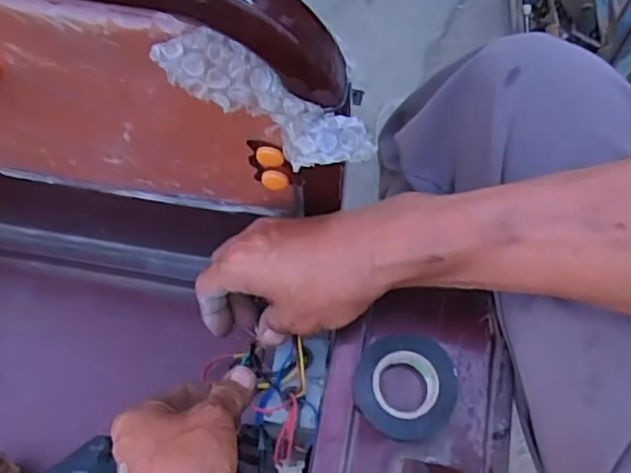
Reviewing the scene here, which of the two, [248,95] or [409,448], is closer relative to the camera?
[248,95]

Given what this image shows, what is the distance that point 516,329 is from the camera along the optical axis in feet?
1.200

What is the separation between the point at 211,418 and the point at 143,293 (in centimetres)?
26.9

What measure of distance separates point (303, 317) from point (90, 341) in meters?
0.295

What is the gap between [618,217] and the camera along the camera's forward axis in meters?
0.301

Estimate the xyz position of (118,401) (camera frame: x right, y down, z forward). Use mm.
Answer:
(-177, 149, 552)

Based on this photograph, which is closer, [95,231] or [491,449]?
[491,449]

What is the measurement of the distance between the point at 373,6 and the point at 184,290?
2.606 ft

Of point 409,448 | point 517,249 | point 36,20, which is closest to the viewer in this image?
point 36,20

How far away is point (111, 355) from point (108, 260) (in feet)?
0.286

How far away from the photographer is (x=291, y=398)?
0.425 meters

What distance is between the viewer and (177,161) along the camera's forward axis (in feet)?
1.191

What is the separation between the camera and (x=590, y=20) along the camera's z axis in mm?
1066

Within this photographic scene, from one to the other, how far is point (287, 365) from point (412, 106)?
259 millimetres

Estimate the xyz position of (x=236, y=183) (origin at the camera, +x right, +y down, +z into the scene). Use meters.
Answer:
(-0.050, -0.033, 0.382)

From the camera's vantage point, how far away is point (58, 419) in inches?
21.43

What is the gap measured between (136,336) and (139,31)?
36.9 cm

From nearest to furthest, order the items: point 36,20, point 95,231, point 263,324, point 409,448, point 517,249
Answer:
point 36,20
point 517,249
point 409,448
point 263,324
point 95,231

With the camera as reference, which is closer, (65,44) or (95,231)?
(65,44)

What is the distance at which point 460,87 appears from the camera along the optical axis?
1.354 ft

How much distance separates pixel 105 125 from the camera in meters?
0.339

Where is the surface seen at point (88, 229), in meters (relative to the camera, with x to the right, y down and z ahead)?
(-0.212, -0.007, 0.577)

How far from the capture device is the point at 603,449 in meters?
0.322
